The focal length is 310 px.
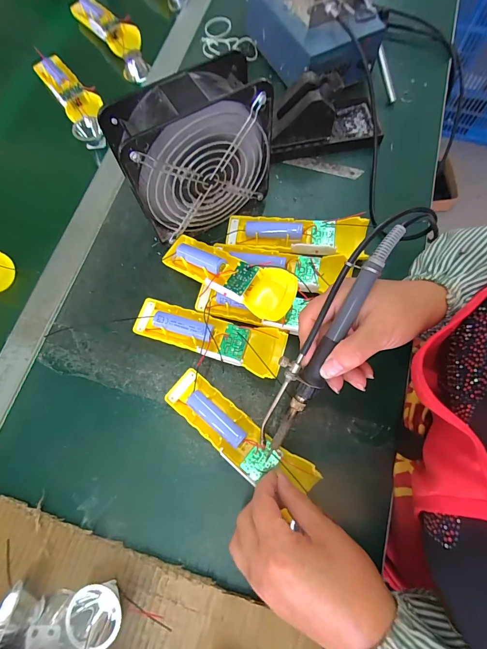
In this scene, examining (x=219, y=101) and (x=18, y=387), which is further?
(x=18, y=387)

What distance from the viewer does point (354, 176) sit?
414mm

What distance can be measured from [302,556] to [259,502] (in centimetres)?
4.4

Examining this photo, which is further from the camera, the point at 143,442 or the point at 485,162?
the point at 485,162

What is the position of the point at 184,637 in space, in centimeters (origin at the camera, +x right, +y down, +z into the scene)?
(-4.9, 26.1, 26.1)

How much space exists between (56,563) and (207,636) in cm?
14.5

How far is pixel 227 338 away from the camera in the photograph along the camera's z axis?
32.2 cm

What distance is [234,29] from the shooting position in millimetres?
515

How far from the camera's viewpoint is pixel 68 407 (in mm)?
329

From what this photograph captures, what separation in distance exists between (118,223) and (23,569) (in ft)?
1.22

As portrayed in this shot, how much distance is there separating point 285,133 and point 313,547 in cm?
43.4

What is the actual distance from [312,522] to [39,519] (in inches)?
9.83

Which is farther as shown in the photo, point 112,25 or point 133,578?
point 112,25

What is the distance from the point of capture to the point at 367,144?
0.43 meters

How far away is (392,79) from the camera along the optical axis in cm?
44.8

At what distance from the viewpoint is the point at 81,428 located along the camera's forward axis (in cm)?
32.4

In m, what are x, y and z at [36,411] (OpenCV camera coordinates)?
(-0.220, 0.093, 0.329)

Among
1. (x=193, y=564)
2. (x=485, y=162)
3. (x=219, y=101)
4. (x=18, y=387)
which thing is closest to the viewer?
(x=219, y=101)

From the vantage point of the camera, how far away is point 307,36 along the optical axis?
400 mm

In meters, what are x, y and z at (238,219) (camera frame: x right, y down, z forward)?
(-0.006, -0.128, 0.381)

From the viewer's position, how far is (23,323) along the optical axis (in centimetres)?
35.9

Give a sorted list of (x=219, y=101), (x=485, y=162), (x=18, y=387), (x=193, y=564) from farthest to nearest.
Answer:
(x=485, y=162), (x=18, y=387), (x=193, y=564), (x=219, y=101)

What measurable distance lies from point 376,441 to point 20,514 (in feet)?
1.14
